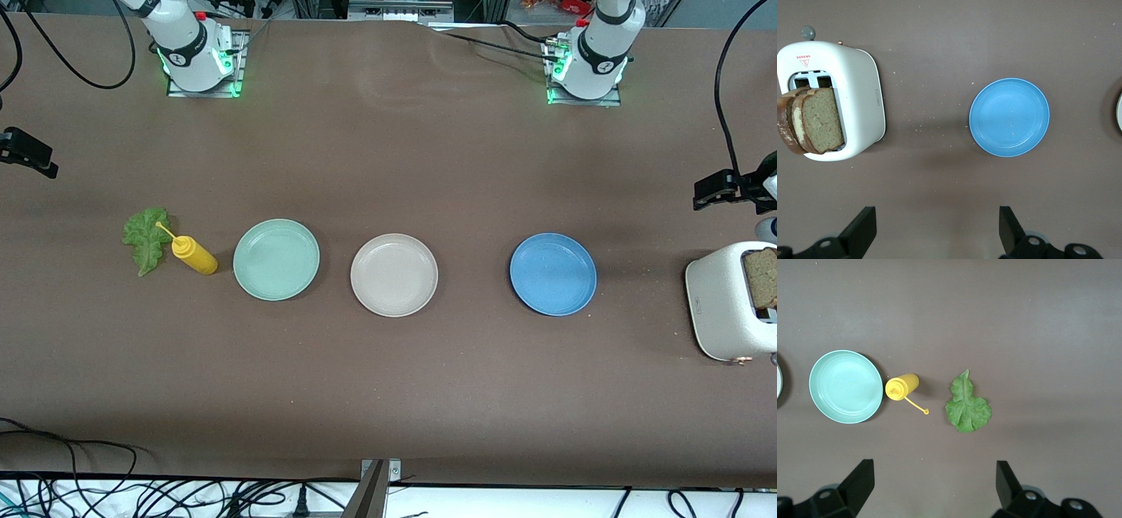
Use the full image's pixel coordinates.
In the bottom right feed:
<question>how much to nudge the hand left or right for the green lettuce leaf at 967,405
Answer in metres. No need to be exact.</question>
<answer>Right: 0.06 metres.</answer>
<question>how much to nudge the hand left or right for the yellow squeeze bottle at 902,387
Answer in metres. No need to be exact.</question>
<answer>Left: 0.08 metres.</answer>
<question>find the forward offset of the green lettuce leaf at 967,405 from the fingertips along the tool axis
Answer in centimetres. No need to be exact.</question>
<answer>~39 centimetres.</answer>
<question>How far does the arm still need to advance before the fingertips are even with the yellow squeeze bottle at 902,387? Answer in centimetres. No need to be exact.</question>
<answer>~26 centimetres.</answer>
